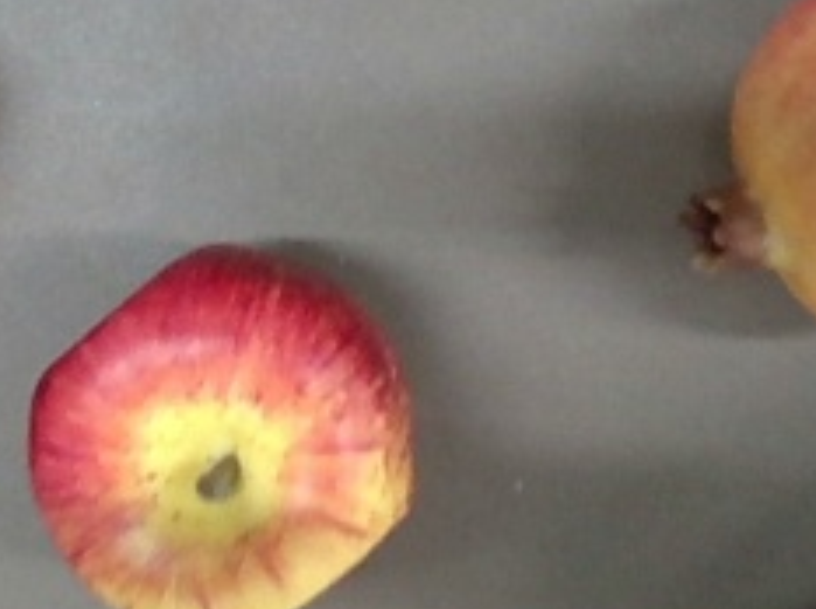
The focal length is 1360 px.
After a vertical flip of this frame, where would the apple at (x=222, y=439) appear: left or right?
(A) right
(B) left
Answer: B
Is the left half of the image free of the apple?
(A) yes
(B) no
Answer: B
